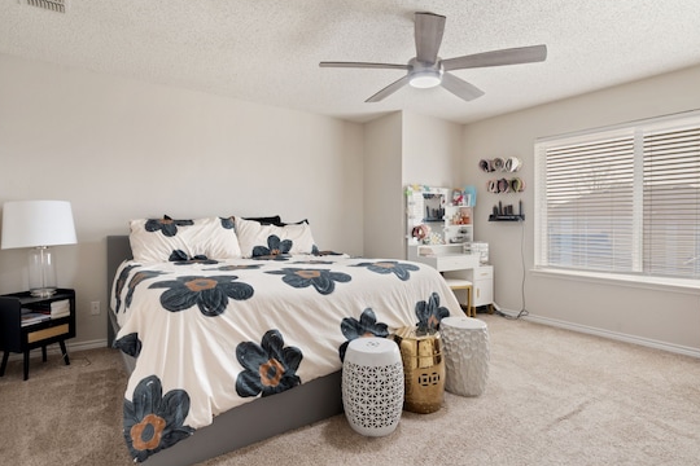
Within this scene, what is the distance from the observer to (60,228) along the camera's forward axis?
2.56 metres

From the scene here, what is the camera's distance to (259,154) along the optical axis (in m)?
4.02

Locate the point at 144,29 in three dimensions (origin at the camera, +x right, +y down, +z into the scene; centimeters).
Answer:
(-139, -138, 248)

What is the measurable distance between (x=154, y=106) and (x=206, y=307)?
263 centimetres

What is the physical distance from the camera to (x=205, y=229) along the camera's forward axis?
3174 millimetres

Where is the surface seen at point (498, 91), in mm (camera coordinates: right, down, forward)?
(1442, -1382, 3653)

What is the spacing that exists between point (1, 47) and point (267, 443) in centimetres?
338

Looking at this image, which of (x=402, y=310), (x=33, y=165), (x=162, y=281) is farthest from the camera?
(x=33, y=165)

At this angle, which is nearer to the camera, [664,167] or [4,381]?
[4,381]

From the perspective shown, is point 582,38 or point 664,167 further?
point 664,167

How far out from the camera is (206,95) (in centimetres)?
367

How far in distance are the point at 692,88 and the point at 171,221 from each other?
4.46m

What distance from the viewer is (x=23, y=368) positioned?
246cm

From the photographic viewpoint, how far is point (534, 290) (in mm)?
4110

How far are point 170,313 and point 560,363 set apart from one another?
2.74 metres

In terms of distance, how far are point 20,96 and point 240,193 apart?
1.89 meters

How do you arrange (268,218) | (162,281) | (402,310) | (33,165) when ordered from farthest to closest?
(268,218) > (33,165) > (402,310) > (162,281)

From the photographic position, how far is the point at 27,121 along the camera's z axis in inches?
113

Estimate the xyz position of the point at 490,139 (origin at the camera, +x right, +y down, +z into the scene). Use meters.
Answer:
(1.70, -1.14, 4.55)

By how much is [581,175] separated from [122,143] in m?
4.47

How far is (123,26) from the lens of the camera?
2443 mm

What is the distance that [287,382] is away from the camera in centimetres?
176
